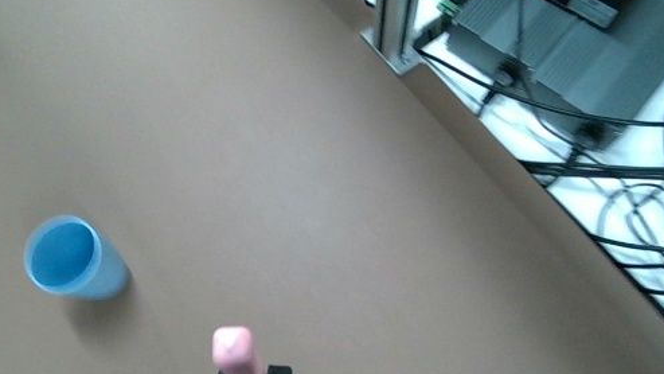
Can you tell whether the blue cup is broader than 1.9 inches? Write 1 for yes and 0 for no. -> 1
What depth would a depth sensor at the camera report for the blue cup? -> About 23.0 inches.
